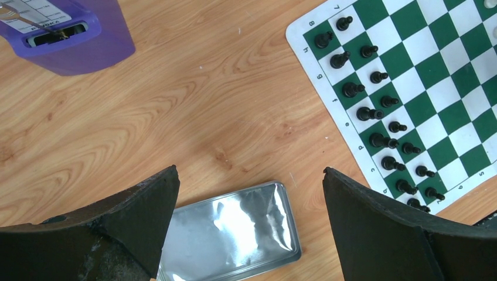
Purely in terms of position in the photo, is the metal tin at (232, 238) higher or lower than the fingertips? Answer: lower
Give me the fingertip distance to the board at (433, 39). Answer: 0.341 meters
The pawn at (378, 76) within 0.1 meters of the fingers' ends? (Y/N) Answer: N
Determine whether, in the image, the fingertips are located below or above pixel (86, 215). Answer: above
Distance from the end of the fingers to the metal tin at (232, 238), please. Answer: 0.221 meters
